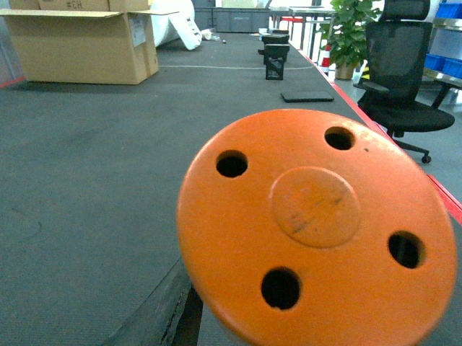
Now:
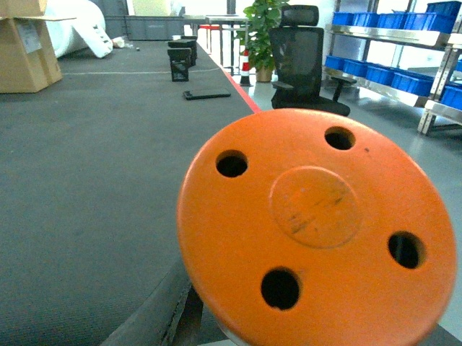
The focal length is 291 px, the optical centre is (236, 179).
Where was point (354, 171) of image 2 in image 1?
moved
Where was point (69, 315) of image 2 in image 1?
out of view
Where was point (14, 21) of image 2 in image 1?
[128, 15]
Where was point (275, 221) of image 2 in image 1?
moved
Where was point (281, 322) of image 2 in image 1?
on the gripper
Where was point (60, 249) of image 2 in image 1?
hidden
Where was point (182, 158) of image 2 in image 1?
hidden
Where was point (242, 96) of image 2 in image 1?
[347, 102]
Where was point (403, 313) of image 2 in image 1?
on the gripper
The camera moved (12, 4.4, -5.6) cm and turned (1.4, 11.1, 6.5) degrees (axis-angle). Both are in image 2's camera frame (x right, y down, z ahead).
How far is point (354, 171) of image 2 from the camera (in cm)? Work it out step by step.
Match in image 1: it moved, so can't triangulate
Depth ~ 7.7 cm
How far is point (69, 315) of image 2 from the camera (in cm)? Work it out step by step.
Match in image 1: out of view, so can't triangulate
Depth ~ 31.9 cm
